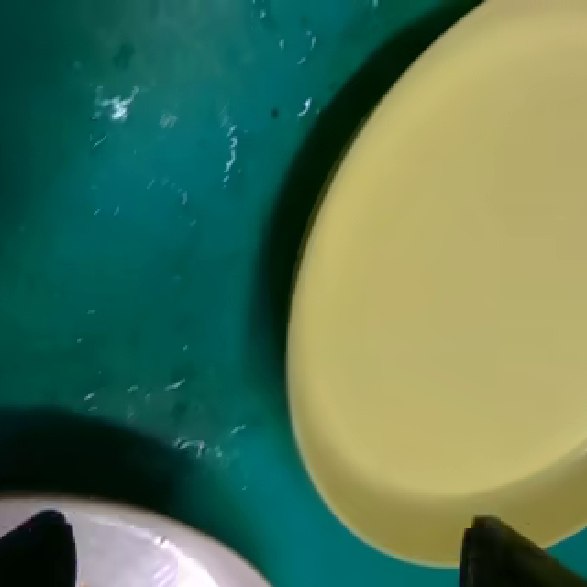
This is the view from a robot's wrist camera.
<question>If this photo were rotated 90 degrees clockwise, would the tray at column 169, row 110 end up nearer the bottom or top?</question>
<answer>Top.</answer>
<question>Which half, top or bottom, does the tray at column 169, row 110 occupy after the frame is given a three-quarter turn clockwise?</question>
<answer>Bottom.</answer>
